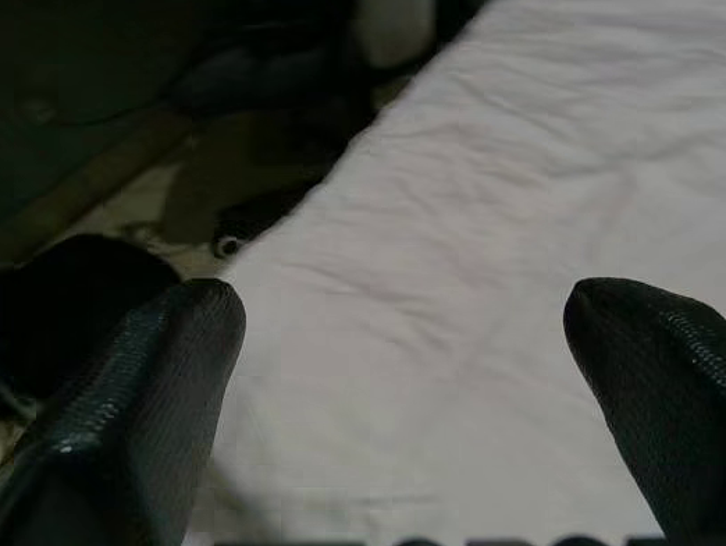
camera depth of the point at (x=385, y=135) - 509 mm
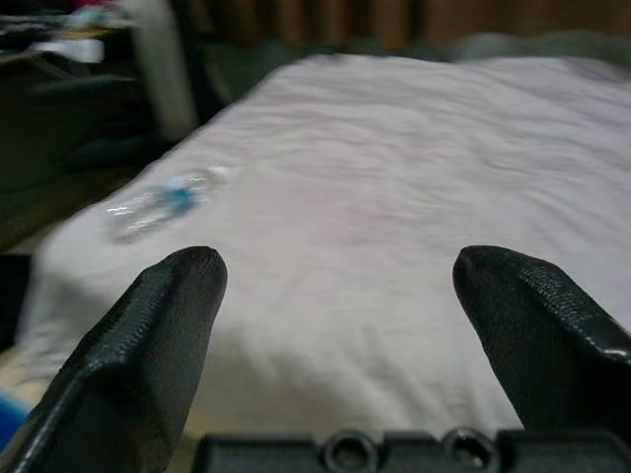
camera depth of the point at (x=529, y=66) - 955 mm
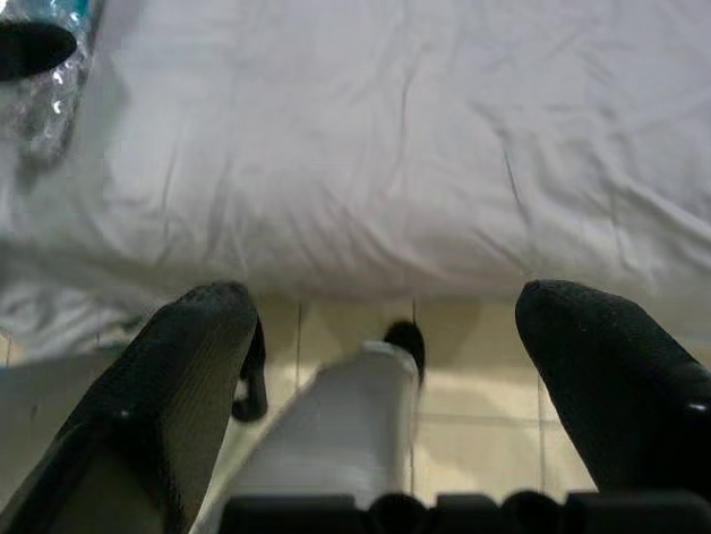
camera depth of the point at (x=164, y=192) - 308 mm
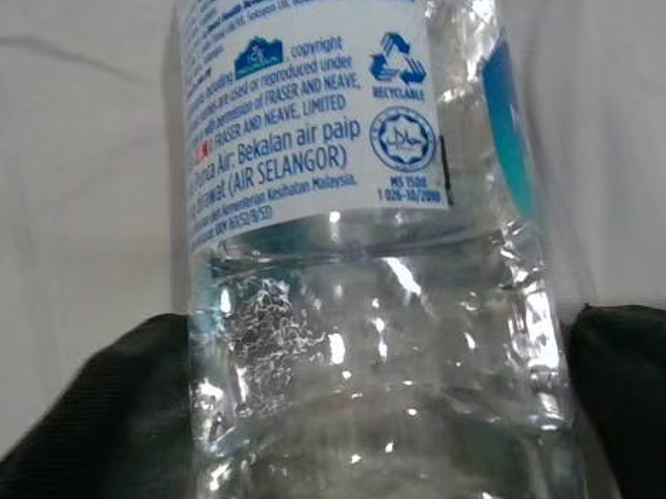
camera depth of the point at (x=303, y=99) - 80 mm
